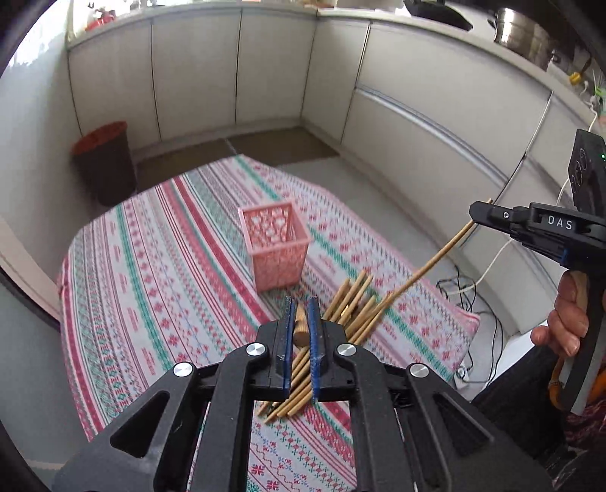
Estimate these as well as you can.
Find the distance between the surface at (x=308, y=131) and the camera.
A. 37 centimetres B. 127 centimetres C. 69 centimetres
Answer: B. 127 centimetres
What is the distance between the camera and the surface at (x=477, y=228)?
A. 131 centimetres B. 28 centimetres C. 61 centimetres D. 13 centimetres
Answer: C. 61 centimetres
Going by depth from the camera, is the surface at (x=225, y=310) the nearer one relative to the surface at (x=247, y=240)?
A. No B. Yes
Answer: A. No
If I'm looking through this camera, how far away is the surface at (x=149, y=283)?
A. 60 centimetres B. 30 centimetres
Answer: B. 30 centimetres
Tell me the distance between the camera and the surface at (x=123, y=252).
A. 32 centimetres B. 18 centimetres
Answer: A. 32 centimetres
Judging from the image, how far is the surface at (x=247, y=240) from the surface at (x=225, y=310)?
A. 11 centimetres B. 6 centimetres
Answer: A. 11 centimetres
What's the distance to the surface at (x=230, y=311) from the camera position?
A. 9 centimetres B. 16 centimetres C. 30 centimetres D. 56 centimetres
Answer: C. 30 centimetres
